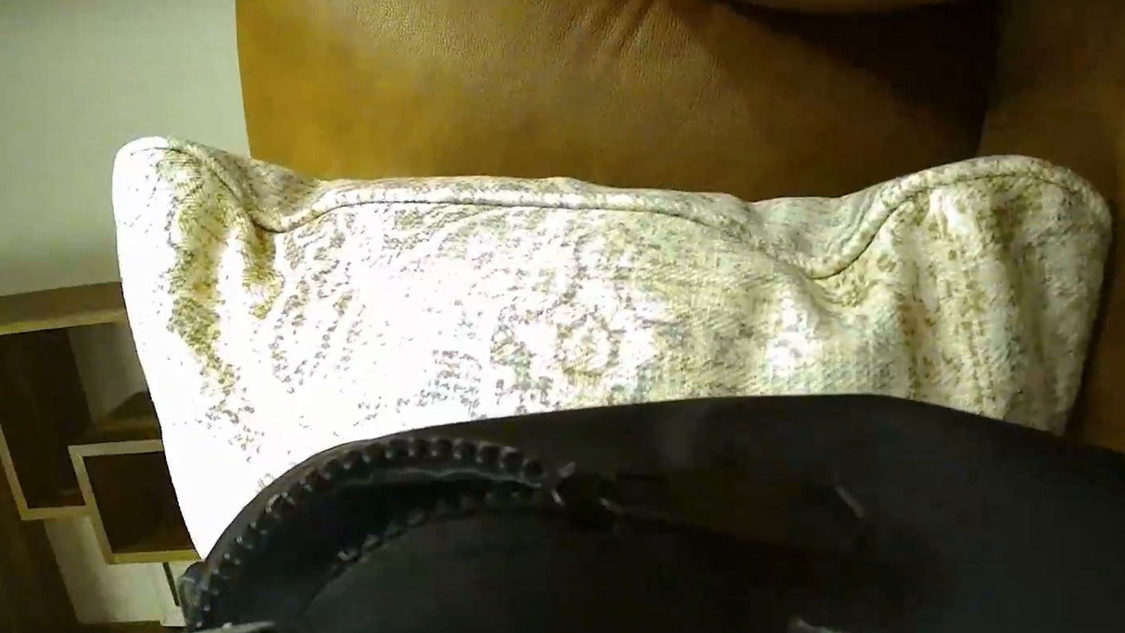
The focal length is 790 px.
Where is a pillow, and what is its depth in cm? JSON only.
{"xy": [307, 319], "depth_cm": 30.6}
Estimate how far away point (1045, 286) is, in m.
0.231
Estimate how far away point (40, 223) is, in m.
1.548
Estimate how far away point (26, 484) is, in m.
1.474
